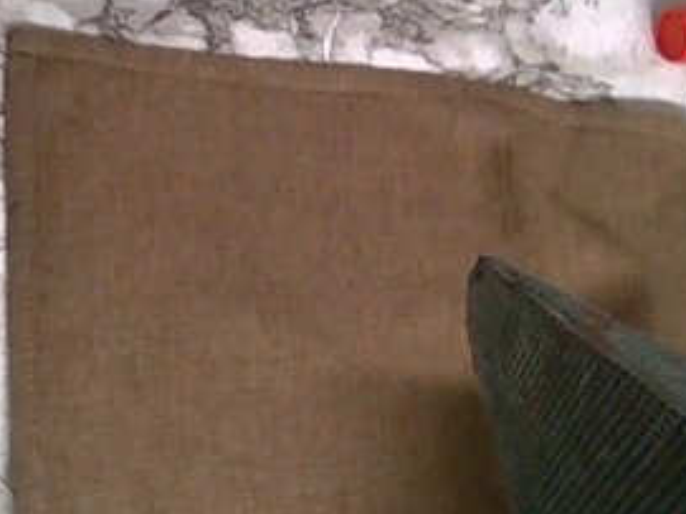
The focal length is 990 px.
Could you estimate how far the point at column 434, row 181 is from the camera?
The point at column 434, row 181 has a depth from the camera of 39.7 centimetres.

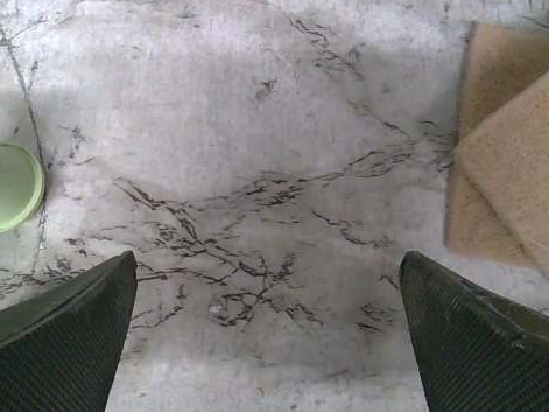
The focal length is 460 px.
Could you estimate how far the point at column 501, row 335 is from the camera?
The point at column 501, row 335 has a depth from the camera of 8.3 centimetres.

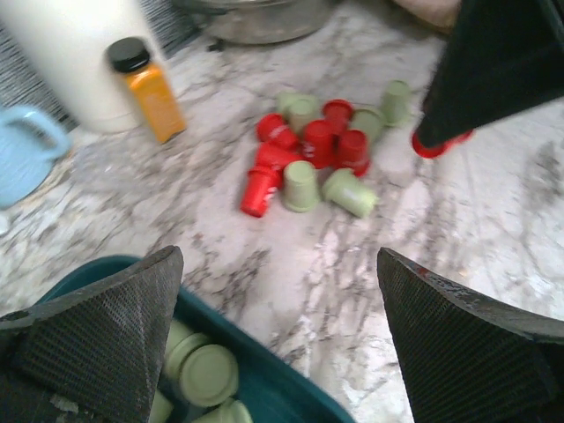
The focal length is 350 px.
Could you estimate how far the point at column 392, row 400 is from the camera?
The point at column 392, row 400 has a depth from the camera of 23.7 centimetres.

